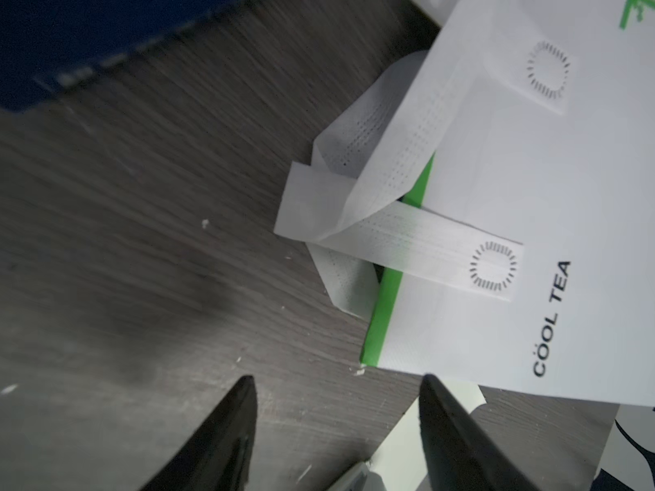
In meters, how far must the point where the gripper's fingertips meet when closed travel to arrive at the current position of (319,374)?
0.048

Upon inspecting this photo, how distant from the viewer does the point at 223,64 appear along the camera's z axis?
0.094m

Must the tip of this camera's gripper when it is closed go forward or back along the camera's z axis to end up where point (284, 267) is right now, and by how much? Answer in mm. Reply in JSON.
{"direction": "forward", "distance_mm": 25}

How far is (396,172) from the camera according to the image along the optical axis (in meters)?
0.100

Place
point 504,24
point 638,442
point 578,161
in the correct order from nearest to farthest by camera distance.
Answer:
point 504,24
point 578,161
point 638,442

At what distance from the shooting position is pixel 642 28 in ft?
0.438

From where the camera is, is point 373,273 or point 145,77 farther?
point 373,273

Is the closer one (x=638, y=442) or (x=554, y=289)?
(x=554, y=289)

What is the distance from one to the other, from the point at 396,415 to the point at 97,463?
0.152 m

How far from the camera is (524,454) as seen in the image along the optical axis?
31.5 centimetres

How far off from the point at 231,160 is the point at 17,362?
8.5 centimetres

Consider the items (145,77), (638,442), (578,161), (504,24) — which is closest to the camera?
(145,77)

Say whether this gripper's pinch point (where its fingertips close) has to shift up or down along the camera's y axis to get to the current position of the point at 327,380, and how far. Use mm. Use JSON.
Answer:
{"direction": "down", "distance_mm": 19}

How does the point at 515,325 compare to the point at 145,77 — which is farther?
the point at 515,325

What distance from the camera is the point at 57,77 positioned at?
73 millimetres

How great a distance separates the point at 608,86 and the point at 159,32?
7.68 inches

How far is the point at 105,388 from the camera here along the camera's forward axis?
0.097 metres

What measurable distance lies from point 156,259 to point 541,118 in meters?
0.168

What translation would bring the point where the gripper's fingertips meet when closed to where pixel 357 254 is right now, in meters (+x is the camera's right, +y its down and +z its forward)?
(0.009, -0.044, 0.007)

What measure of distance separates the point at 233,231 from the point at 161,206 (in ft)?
0.083

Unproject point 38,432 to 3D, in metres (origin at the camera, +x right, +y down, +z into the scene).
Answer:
(-0.091, 0.055, 0.091)

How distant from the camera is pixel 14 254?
7.9 centimetres

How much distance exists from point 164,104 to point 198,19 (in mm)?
28

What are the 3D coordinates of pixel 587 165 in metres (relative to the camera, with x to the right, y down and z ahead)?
(0.127, -0.037, 0.130)

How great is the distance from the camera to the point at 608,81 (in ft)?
0.423

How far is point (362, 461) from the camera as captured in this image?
0.166 metres

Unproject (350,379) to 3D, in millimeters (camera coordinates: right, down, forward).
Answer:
(13, 69, 154)
